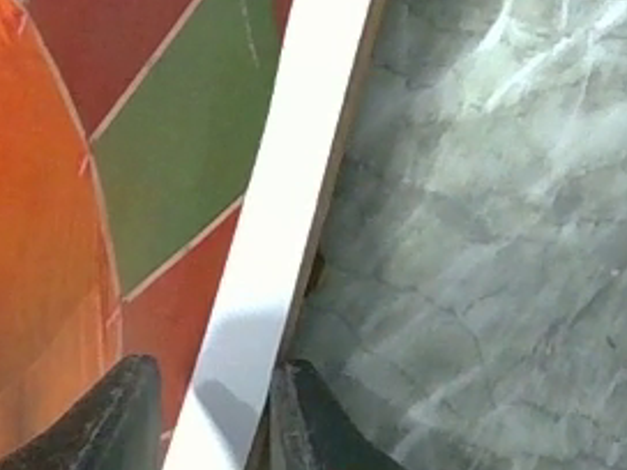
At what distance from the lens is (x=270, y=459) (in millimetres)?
156

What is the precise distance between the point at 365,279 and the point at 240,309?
2.1cm

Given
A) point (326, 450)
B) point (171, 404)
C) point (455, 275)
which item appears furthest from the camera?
point (171, 404)

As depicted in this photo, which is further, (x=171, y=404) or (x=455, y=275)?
(x=171, y=404)

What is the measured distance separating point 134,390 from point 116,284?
39 millimetres

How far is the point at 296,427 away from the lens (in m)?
0.113

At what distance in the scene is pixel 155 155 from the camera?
6.39 inches

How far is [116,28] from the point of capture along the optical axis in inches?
6.52

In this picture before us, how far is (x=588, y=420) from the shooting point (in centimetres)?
13.1

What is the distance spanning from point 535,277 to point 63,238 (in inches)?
3.29

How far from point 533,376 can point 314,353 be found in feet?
0.111

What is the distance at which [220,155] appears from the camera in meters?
0.156

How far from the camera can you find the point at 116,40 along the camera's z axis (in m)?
0.166

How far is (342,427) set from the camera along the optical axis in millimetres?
111

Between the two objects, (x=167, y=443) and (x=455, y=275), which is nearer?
(x=455, y=275)

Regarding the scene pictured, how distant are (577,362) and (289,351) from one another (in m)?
0.044

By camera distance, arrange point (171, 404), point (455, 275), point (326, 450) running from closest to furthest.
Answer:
1. point (326, 450)
2. point (455, 275)
3. point (171, 404)

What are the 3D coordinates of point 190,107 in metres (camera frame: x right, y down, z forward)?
(-0.020, -0.020, 0.158)

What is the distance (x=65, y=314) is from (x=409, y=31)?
79mm

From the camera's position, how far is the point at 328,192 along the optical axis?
148 mm

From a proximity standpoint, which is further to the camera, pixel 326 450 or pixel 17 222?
pixel 17 222

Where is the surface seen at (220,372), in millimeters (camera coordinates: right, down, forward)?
(-15, 22, 158)

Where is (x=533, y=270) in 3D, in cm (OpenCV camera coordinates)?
(2.9, 0.5, 13.4)
